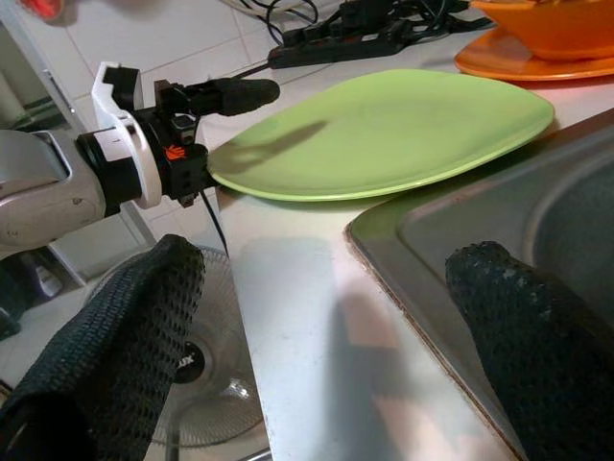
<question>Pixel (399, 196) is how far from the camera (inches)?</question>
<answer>8.1 in.</answer>
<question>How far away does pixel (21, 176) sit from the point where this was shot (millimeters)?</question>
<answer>192 mm.</answer>
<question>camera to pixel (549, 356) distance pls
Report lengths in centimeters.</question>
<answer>6.4 cm.</answer>
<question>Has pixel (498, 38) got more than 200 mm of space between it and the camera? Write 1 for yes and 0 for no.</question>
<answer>1</answer>
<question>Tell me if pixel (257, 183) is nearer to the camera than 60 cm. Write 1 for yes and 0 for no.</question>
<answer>1</answer>
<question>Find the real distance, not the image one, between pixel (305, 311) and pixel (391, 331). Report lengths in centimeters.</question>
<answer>4.1 cm.</answer>
